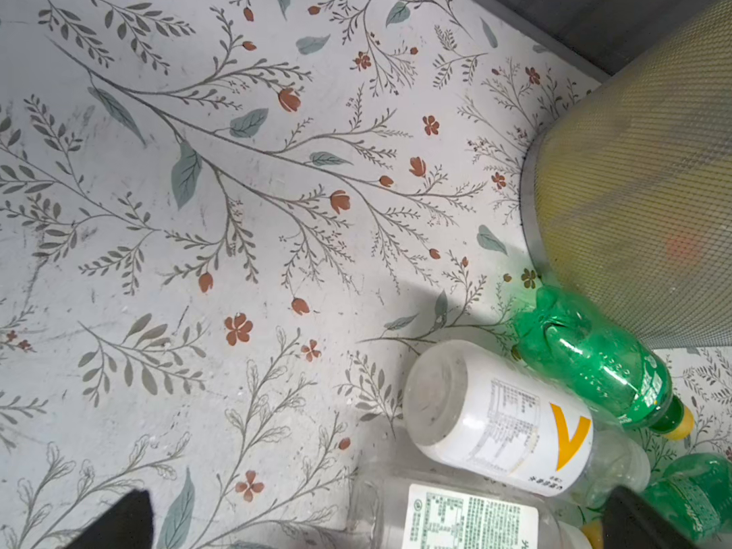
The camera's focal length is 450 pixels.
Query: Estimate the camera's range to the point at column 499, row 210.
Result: ~37.5 cm
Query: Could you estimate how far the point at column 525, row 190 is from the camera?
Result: ~38.3 cm
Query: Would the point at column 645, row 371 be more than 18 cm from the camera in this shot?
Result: yes
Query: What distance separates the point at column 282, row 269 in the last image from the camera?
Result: ~28.4 cm
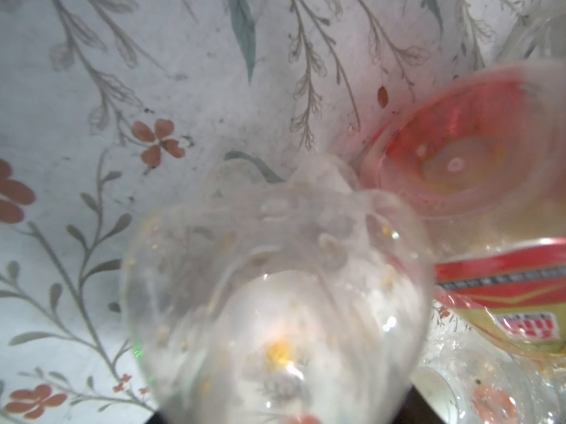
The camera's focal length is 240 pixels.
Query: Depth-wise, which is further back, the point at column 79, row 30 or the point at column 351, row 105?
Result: the point at column 351, row 105
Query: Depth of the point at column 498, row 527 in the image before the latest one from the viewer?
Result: ~26.7 cm
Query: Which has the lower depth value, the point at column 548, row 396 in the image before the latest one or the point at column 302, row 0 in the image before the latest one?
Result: the point at column 548, row 396 in the image before the latest one
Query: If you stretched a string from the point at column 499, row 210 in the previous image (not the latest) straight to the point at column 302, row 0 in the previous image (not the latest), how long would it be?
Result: ~21.7 cm
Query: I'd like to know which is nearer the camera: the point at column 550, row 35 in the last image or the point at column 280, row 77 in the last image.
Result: the point at column 280, row 77 in the last image
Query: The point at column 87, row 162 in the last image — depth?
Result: ~7.9 cm
